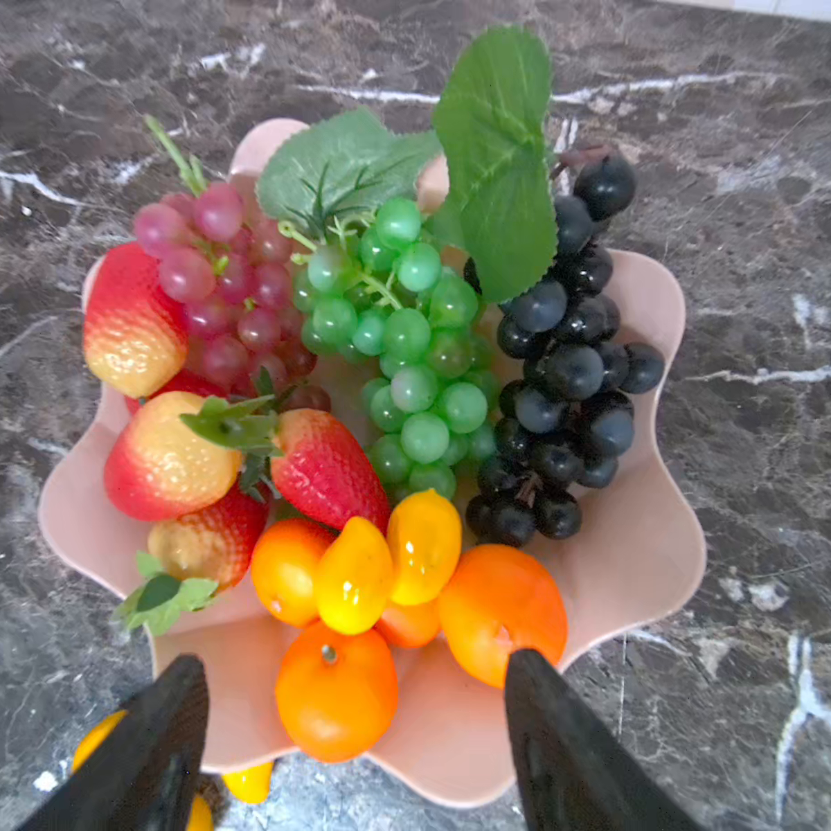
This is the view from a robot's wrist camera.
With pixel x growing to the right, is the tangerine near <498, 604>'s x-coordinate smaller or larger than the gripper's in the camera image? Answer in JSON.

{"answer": "larger"}

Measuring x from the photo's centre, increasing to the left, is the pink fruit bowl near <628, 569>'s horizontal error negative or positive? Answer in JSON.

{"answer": "negative"}

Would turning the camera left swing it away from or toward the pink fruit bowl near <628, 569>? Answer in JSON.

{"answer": "away from"}

